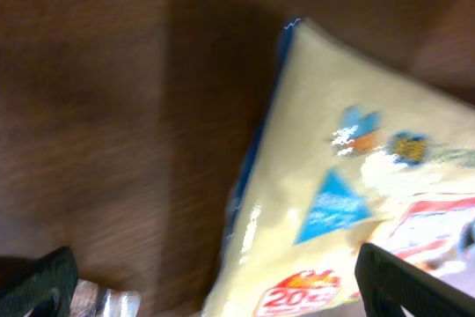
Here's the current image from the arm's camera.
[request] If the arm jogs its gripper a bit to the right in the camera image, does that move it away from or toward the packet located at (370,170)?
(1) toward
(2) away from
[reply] (1)
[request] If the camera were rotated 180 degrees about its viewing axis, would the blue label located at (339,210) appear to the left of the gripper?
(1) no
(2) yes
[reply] (2)
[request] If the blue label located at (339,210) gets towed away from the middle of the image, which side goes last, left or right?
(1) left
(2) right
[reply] (1)
